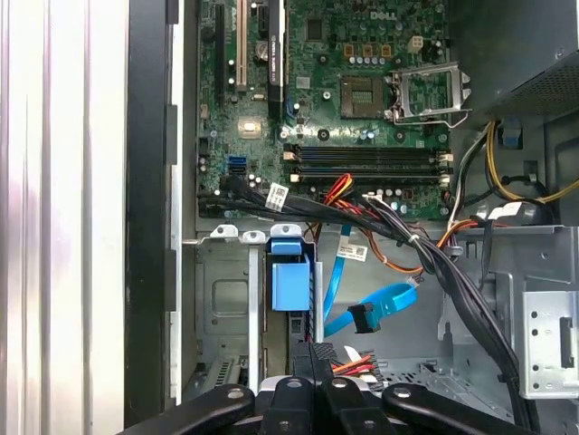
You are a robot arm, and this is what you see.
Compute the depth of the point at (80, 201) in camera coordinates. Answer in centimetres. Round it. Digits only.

35

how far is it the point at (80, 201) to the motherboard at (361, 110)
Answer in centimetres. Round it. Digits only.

29

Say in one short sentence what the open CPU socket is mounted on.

The open CPU socket is mounted on the motherboard.

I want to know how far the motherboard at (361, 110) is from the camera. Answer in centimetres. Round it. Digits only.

35

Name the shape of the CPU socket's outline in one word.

Square

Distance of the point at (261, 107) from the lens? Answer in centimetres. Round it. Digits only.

35

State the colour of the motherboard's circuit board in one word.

Green

